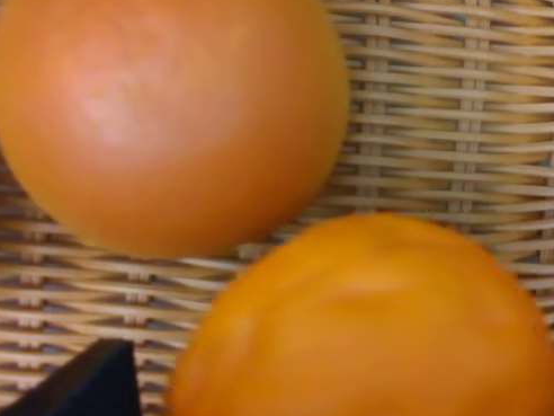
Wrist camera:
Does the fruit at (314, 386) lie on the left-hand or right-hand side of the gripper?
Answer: left
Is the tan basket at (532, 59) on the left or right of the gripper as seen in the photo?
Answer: right
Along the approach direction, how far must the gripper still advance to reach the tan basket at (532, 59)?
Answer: 0.075m
